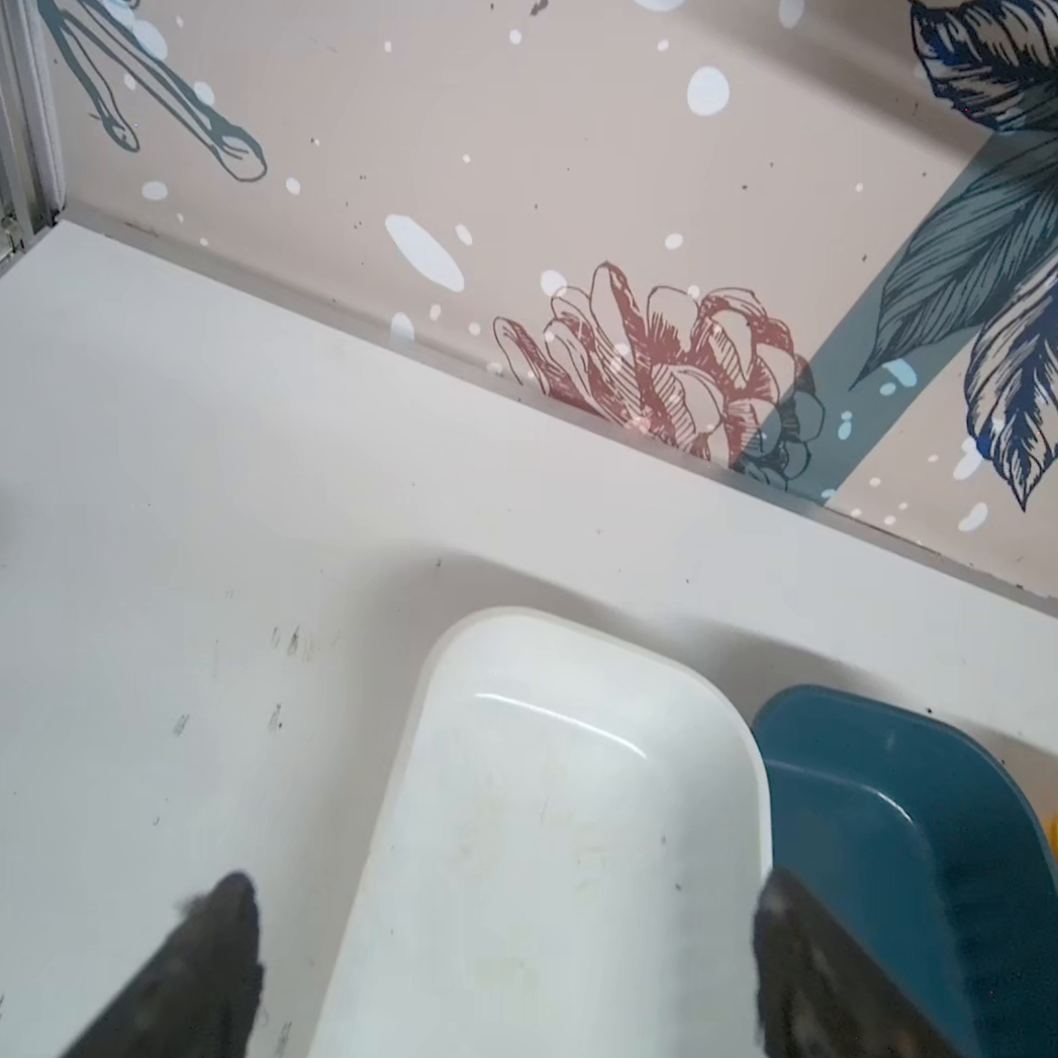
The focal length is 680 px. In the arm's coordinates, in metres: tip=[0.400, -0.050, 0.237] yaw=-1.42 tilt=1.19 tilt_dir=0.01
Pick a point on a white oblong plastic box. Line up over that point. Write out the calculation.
White oblong plastic box: pixel (544, 972)
Going straight down, the gripper lands at: (301, 1039)
Offset right in the picture ≈ 0.098 m
Offset up in the picture ≈ 0.025 m
Picture right, in the arm's axes = (cos(yaw), sin(yaw)) = (cos(-1.42), sin(-1.42)) = (0.150, -0.989)
Picture up, in the arm's axes = (-sin(yaw), cos(yaw)) = (0.989, 0.150)
Move = offset right × picture right + offset up × picture up = 0.098 × (0.150, -0.989) + 0.025 × (0.989, 0.150) = (0.039, -0.093) m
New position = tip + move = (0.400, -0.050) + (0.039, -0.093) = (0.439, -0.143) m
Length of the move = √(0.039² + (-0.093)²) = 0.101 m
Lined up before moving (within 0.02 m)? 0.101 ≥ 0.02, so no
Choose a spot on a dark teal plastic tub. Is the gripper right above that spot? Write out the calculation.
Dark teal plastic tub: pixel (907, 834)
Going straight down, the gripper lands at: (301, 1039)
Offset right in the picture ≈ 0.317 m
Offset up in the picture ≈ 0.094 m
Picture right, in the arm's axes = (cos(yaw), sin(yaw)) = (cos(-1.42), sin(-1.42)) = (0.150, -0.989)
Picture up, in the arm's axes = (-sin(yaw), cos(yaw)) = (0.989, 0.150)
Move = offset right × picture right + offset up × picture up = 0.317 × (0.150, -0.989) + 0.094 × (0.989, 0.150) = (0.141, -0.299) m
New position = tip + move = (0.400, -0.050) + (0.141, -0.299) = (0.541, -0.349) m
Length of the move = √(0.141² + (-0.299)²) = 0.331 m
Lined up (within 0.02 m)? 0.331 ≥ 0.02, so no
